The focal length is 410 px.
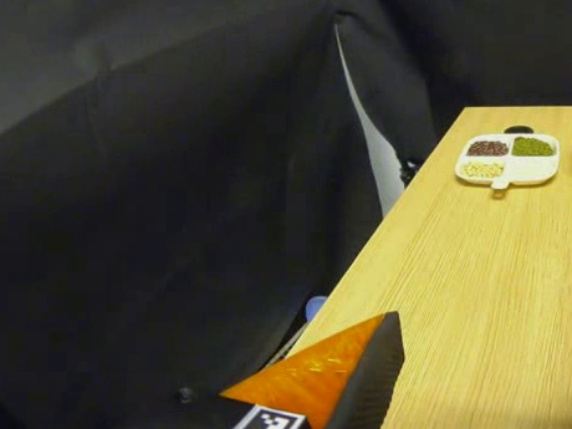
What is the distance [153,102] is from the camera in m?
0.62

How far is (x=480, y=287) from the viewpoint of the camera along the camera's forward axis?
1.263ft

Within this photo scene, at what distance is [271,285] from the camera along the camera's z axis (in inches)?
36.46

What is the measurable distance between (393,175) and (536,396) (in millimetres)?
987

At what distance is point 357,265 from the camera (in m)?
0.49

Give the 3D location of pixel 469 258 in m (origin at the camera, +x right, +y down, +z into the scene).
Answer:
(0.209, 0.062, 0.429)

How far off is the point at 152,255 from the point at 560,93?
0.92 m

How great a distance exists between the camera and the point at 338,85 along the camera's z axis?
0.97 metres

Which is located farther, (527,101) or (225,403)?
(527,101)

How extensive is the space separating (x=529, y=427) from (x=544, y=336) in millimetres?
108

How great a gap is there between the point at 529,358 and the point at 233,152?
2.108 feet

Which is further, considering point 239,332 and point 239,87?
point 239,332

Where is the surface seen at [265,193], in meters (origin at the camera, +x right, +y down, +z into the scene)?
(-0.045, -0.049, 0.868)

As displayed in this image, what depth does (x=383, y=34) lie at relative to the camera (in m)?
0.90

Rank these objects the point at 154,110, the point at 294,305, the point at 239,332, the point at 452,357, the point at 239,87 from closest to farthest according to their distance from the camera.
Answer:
1. the point at 452,357
2. the point at 154,110
3. the point at 239,87
4. the point at 239,332
5. the point at 294,305

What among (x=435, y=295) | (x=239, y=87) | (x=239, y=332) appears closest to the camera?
(x=435, y=295)

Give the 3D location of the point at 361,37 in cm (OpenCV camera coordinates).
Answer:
(16.1, -50.4, 91.3)

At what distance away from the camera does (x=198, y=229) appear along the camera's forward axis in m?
0.75

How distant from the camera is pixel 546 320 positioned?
12.29 inches

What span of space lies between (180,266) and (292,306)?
0.36 metres

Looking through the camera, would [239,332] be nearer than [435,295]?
No

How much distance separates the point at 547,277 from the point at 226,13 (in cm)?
72.3

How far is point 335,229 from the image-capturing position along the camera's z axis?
1.09 metres
